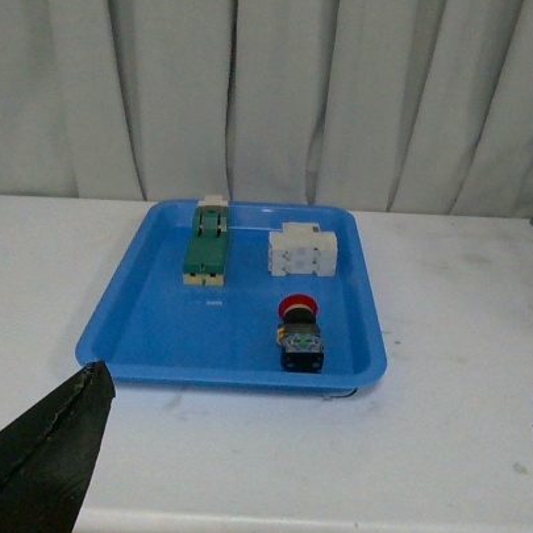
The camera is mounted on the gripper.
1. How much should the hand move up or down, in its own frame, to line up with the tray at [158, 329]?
Down by 248 millimeters.
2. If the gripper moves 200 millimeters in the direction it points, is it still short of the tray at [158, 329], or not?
Yes.
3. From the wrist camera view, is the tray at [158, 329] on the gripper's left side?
Yes.
